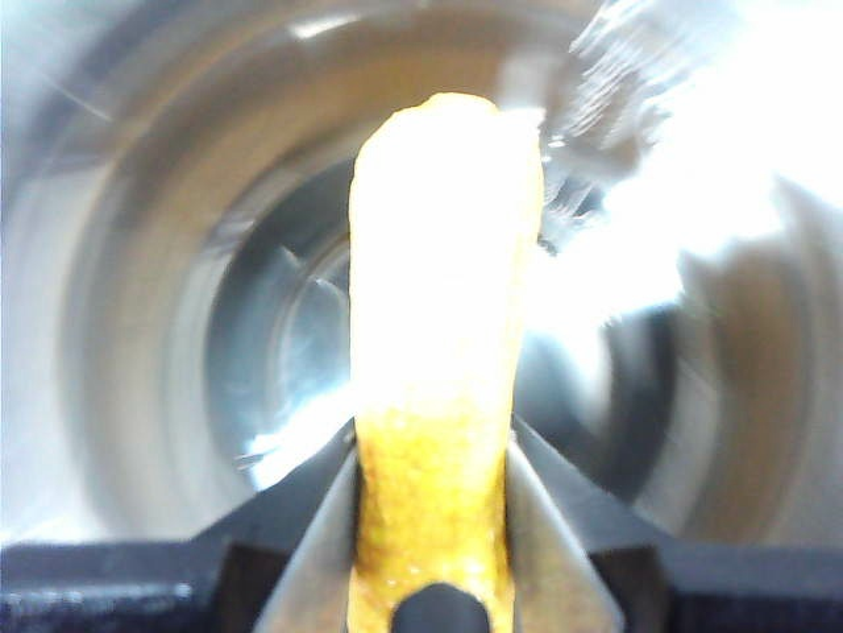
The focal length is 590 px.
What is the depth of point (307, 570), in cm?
8.6
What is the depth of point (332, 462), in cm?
10.7
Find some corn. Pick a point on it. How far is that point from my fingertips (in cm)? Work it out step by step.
Where the fingertips would meet: at (431, 429), depth: about 13.4 cm
Corn: at (441, 342), depth: about 10.3 cm
Ahead = object depth - fingertip depth = 10.3 - 13.4 = -3.1 cm
Right of the fingertips: about 0.2 cm
Down from the fingertips: about -2.1 cm
Distance = sqrt(ahead^2 + right^2 + down^2) = sqrt((-3.1)^2 + 0.2^2 + (-2.1)^2) = 3.7 cm
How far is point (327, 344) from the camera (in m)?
0.251
